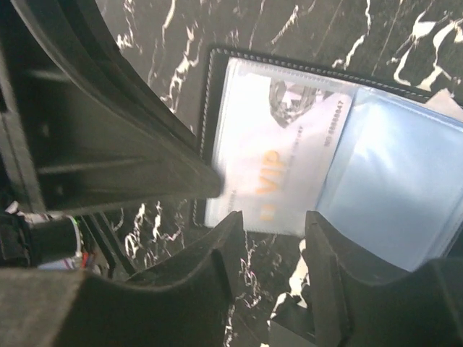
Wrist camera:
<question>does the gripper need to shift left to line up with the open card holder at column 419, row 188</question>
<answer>Nope.</answer>
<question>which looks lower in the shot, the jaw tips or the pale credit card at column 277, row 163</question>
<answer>The jaw tips.</answer>
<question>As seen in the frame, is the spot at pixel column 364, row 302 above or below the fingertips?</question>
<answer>Below.</answer>
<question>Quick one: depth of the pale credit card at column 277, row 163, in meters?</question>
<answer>Around 0.17 metres.</answer>
